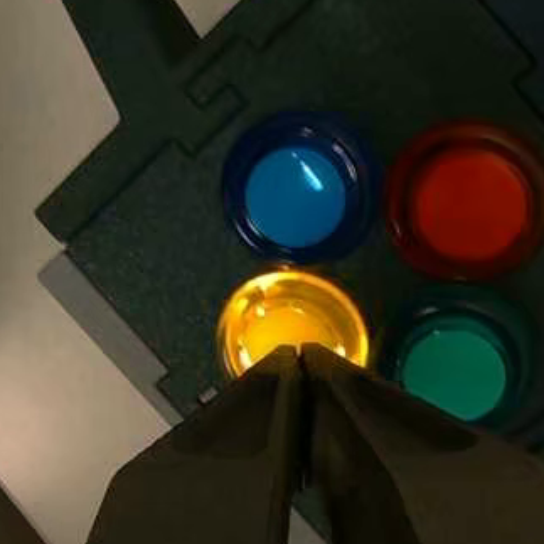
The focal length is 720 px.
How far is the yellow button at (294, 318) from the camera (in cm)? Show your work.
Actual span: about 3.1 cm
Opposite edges: (218, 325), (361, 313)
Span in the image = sqrt((361 - 218)^2 + (325 - 313)^2) = 144 px
Distance = focal length * actual span / span in the image = 720 * 3.1 / 144 = 15.5 cm
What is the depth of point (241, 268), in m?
0.155
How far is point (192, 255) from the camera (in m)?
0.157
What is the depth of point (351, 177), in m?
0.141
